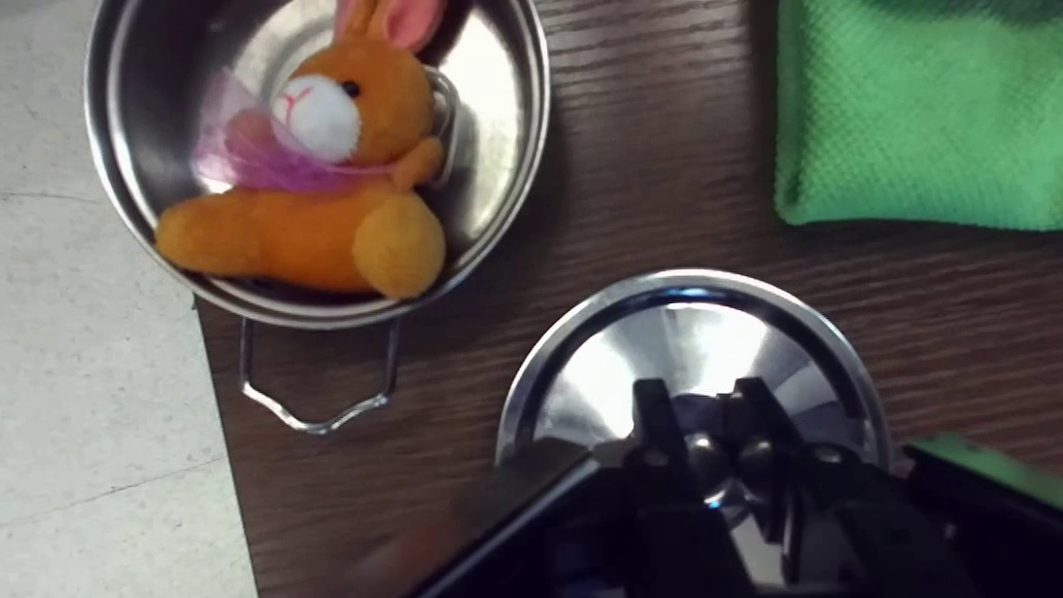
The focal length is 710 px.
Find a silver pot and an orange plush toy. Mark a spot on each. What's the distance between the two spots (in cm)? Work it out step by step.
Silver pot: at (163, 42), depth ≈ 16.6 cm
Orange plush toy: at (323, 225), depth ≈ 15.5 cm
Gap across the image ≈ 6.0 cm
Depth gap = 16.6 - 15.5 = 1.1 cm
Distance = sqrt(gap across the image^2 + depth gap^2) = sqrt(6.0^2 + 1.1^2) = 6.1 cm
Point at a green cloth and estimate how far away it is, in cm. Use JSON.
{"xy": [988, 113], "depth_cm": 15.7}
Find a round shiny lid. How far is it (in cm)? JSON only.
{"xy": [694, 329], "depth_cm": 17.5}
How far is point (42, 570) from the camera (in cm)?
96.6
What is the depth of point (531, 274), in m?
0.19
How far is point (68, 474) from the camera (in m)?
0.95
